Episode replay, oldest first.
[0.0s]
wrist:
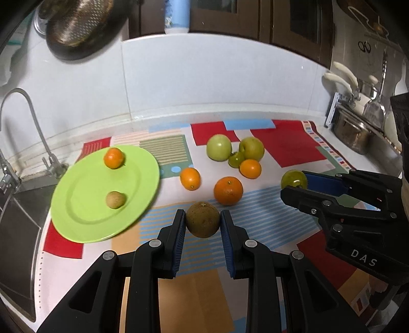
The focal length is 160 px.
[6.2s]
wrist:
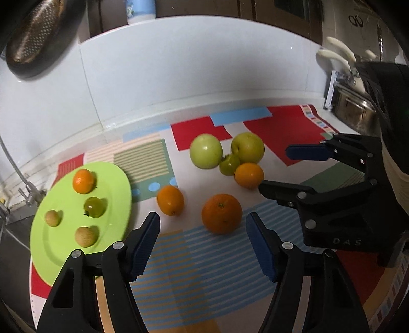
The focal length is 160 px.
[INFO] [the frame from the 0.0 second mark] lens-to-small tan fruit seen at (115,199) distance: 194 millimetres
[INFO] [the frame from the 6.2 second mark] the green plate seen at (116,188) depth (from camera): 196 millimetres
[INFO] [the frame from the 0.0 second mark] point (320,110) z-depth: 462 millimetres
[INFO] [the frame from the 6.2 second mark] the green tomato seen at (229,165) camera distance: 207 millimetres
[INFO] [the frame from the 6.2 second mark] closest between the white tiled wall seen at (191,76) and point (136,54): Point (136,54)
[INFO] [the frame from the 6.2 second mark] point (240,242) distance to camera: 150 millimetres
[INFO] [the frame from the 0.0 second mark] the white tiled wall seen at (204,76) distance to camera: 327 millimetres
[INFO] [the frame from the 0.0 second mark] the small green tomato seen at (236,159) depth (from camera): 270 millimetres
